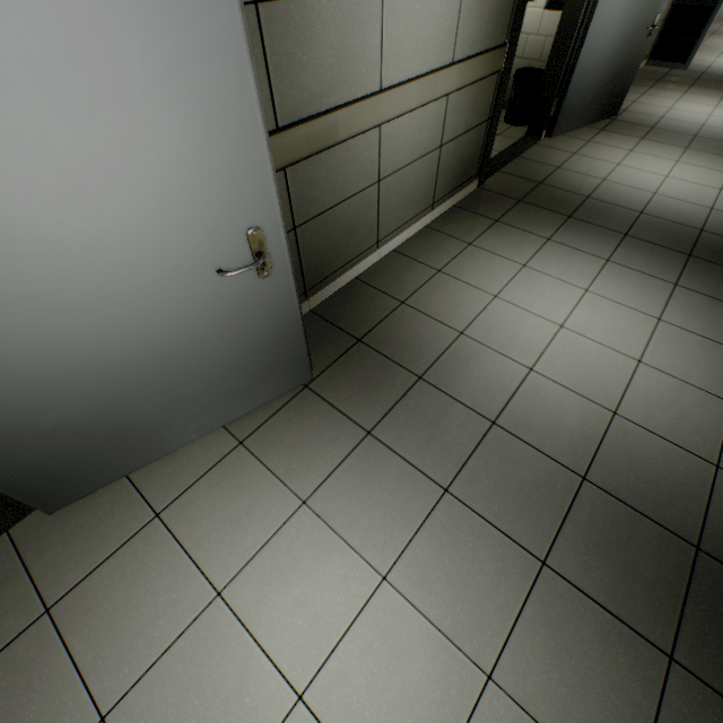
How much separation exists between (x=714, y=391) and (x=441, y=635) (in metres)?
2.14

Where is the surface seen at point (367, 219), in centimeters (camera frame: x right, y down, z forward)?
(5, -106, 270)

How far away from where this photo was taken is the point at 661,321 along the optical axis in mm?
2541

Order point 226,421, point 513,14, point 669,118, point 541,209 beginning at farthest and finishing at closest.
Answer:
point 669,118 > point 541,209 > point 513,14 > point 226,421

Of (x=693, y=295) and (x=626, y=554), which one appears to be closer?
(x=626, y=554)

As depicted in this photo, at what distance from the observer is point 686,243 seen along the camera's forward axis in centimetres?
314

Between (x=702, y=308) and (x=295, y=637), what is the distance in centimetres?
332

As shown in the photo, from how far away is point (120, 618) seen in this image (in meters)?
1.49

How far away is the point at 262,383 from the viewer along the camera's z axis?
1.98 m

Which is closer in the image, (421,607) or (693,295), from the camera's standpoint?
(421,607)

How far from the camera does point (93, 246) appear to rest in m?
1.12

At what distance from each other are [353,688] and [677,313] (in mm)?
3041

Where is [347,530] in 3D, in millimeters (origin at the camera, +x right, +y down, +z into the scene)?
(-66, 792, 1695)

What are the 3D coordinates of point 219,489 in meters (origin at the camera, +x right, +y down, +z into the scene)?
(-0.72, 0.65, 1.83)

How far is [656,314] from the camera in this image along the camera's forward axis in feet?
8.48

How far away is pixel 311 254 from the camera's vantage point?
241 centimetres

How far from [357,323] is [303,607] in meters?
1.69

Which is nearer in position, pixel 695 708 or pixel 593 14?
pixel 695 708

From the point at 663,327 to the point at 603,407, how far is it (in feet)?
3.09

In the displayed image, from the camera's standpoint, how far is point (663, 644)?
4.63 ft

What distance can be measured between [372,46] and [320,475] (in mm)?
2314

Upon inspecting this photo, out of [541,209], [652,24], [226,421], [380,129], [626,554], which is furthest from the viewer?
[652,24]

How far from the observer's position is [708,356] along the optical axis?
2332 mm
